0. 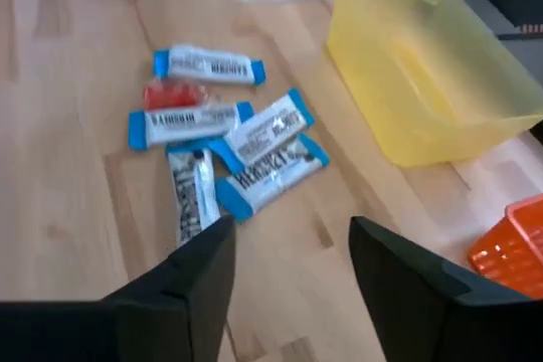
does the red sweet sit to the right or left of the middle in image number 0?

Left.

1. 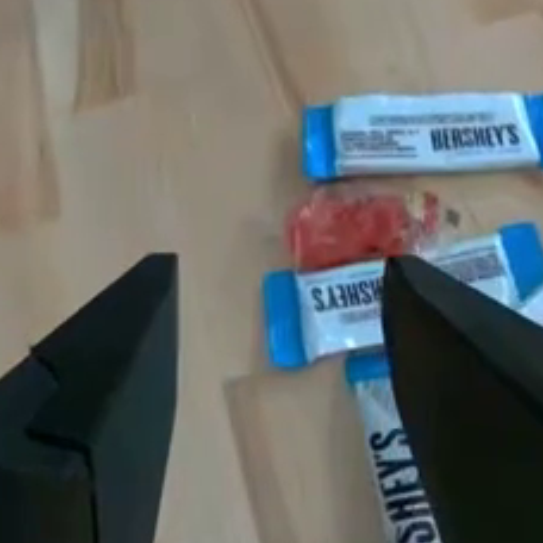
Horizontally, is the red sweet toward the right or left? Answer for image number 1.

Right.

